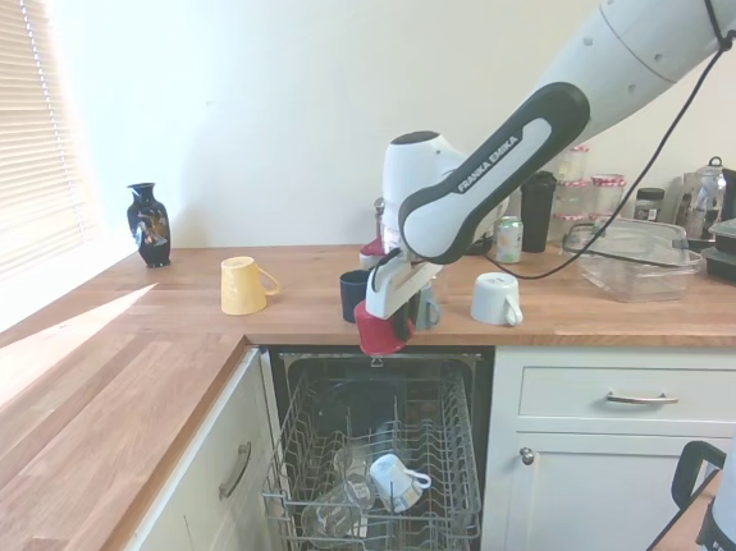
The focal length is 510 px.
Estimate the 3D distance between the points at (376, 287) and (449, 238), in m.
0.170
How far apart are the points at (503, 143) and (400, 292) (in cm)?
30.0
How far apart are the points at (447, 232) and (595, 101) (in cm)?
19.7
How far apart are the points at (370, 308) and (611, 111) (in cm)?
40.4
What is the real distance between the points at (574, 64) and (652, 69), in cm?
6.8
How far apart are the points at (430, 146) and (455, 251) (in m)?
0.160
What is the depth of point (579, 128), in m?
0.509
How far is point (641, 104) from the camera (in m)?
0.510
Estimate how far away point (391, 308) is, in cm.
78.1
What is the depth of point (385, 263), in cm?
74.9
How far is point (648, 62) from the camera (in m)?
0.469
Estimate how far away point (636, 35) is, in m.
0.462
